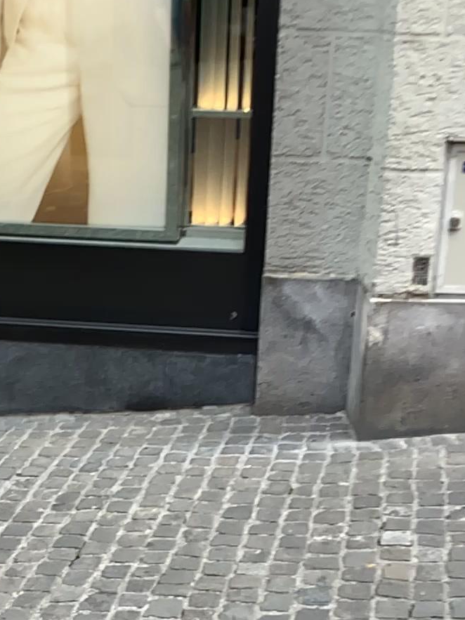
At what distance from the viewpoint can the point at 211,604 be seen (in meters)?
3.08

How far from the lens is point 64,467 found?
4.13m

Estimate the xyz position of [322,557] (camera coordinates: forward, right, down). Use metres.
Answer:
(3.30, 0.27, 0.74)

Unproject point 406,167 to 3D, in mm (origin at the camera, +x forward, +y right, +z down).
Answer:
(3965, 596, -485)

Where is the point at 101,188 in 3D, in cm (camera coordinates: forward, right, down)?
(460, -54, -49)

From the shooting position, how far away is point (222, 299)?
4.55m

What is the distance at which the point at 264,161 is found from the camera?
4406 millimetres

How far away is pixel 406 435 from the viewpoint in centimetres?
422

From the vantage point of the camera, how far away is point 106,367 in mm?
4639

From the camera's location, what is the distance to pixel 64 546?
137 inches

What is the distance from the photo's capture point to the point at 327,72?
13.9ft

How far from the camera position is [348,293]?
14.3 feet
